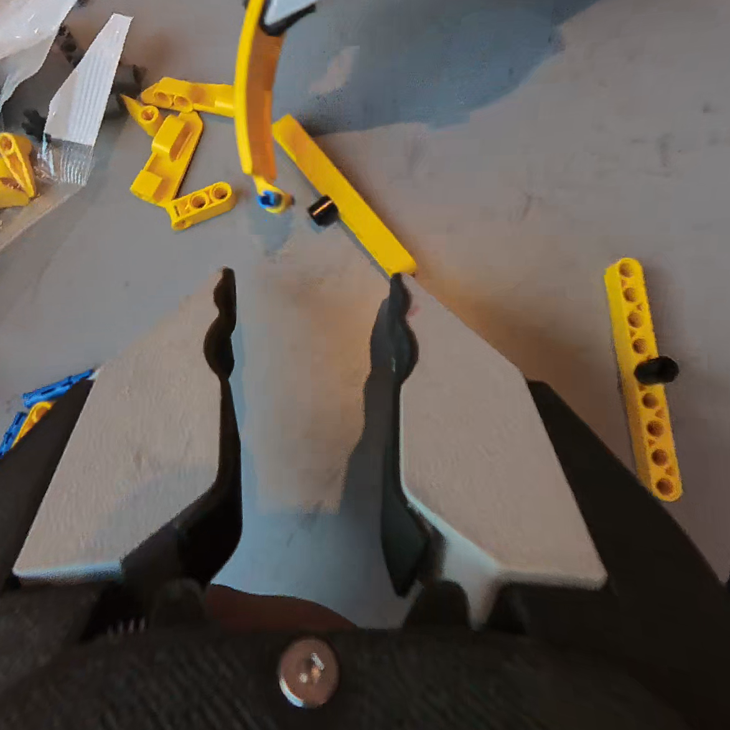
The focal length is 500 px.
Question: What is the depth value of the small black connector near (321, 210)?
Answer: 162 mm.

Question: Need depth of the grey tabletop near (622, 113) from the camera.
Answer: Approximately 178 mm.

Question: What is the distance between the camera and the surface at (556, 707)?
Answer: It's 53 mm away.

Question: Please determine whether the surface at (381, 9) is closer to the camera than the black peg near (645, 378).
Answer: No.

